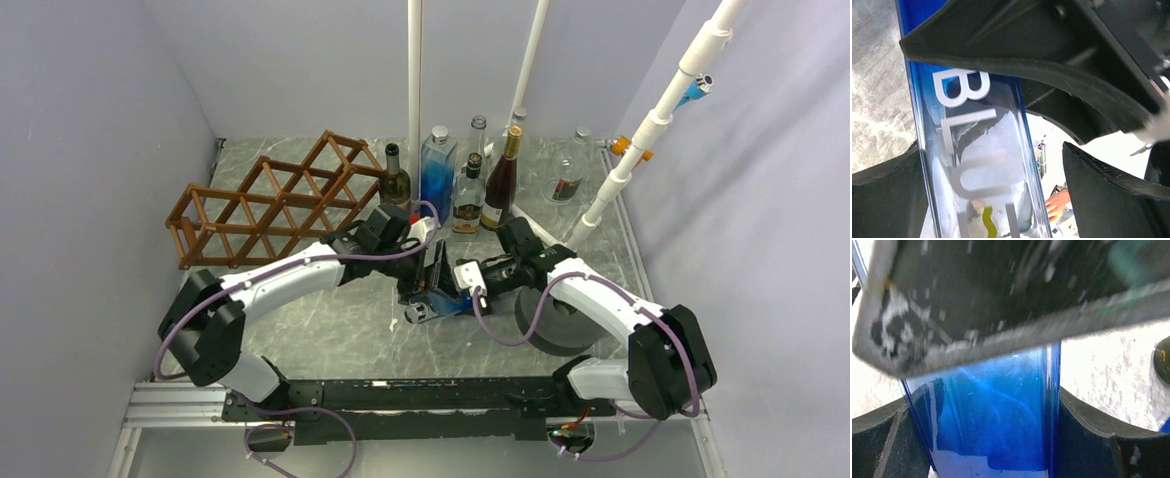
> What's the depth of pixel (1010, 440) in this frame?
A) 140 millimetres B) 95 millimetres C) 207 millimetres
B
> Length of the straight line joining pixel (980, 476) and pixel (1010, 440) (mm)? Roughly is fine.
25 millimetres
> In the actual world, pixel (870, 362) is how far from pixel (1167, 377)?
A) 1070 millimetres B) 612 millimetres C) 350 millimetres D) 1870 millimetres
C
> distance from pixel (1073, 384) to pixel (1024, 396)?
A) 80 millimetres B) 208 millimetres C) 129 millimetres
B
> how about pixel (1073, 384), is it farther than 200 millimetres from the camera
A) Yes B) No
A
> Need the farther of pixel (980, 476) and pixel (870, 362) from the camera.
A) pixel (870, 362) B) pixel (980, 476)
B
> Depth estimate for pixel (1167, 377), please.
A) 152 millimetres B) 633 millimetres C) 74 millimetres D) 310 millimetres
D
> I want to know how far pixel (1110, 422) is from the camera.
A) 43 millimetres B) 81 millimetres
B
